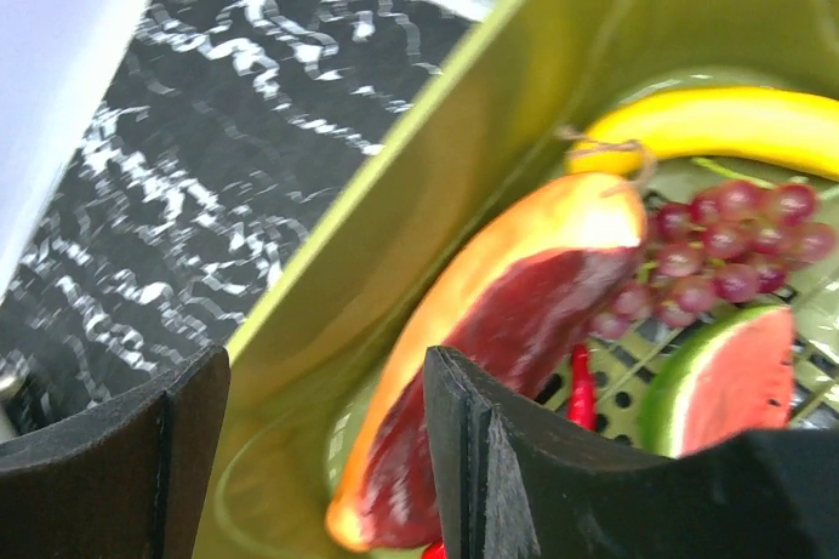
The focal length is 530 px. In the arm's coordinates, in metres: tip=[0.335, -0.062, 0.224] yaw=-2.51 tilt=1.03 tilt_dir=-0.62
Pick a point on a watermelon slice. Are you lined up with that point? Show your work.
Watermelon slice: pixel (730, 382)
Where the gripper would land if lowered vertically: (488, 343)
Gap right in the image: about 0.121 m
Gap up in the image: about -0.017 m
Image right, in the arm's axes = (cos(yaw), sin(yaw)) = (cos(-2.51), sin(-2.51)) = (-0.807, -0.590)
Image up, in the arm's axes = (-sin(yaw), cos(yaw)) = (0.590, -0.807)
Move = gap right * image right + gap up * image up = 0.121 * (-0.807, -0.590) + (-0.017) * (0.590, -0.807) = (-0.108, -0.058) m
Target = tip + move = (0.335, -0.062) + (-0.108, -0.058) = (0.227, -0.120) m
Distance to move = sqrt((-0.108)^2 + (-0.058)^2) = 0.123 m
Lined up (within 0.02 m)? 0.123 >= 0.02, so no
